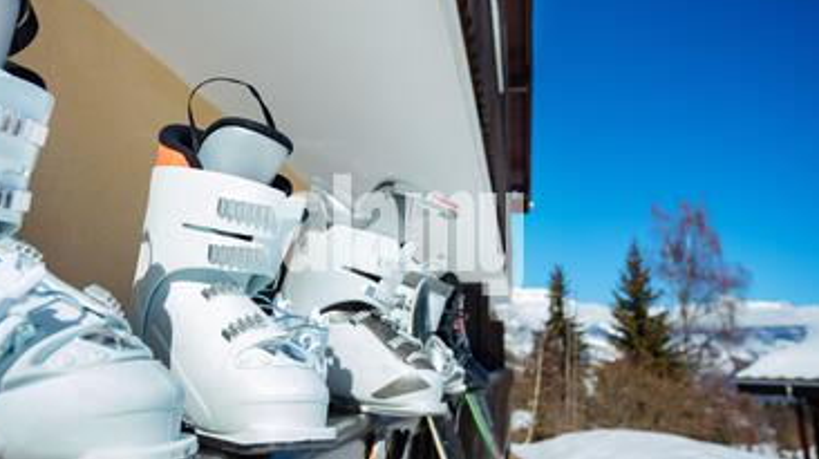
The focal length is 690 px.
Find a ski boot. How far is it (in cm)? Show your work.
Position in the image: (227, 285)
Opposite edges: (195, 88), (258, 451)
Apparent size = sqrt((258 - 195)^2 + (451 - 88)^2) = 368 px
True size: about 37.0 cm
Depth = focal length * true size / apparent size = 690 * 37.0 / 368 = 69.4 cm
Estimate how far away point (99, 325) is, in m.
0.493
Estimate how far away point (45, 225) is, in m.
1.036
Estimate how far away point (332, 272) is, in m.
1.046
